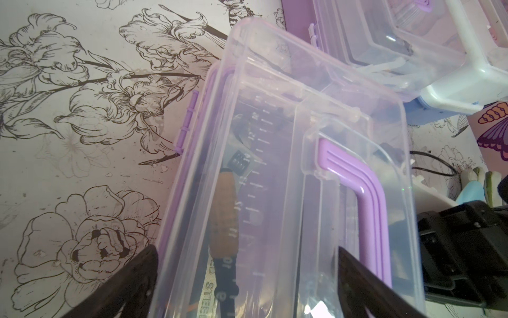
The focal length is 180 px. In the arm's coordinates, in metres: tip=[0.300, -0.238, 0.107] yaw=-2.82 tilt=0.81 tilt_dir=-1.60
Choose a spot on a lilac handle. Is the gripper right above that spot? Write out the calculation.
Lilac handle: at (365, 193)
Where the gripper would land: (213, 234)
Error right in the image ≈ 0.074 m
Error up in the image ≈ 0.031 m
Image right, in the arm's axes = (cos(yaw), sin(yaw)) = (cos(-2.82), sin(-2.82)) = (-0.949, -0.316)
Image up, in the arm's axes = (-sin(yaw), cos(yaw)) = (0.316, -0.949)
Move = error right × image right + error up × image up = 0.074 × (-0.949, -0.316) + 0.031 × (0.316, -0.949) = (-0.060, -0.053) m
New position = tip + move = (0.300, -0.238) + (-0.060, -0.053) = (0.240, -0.291) m
Distance to move = √((-0.060)² + (-0.053)²) = 0.080 m
Lined up (within 0.02 m)? 0.080 ≥ 0.02, so no
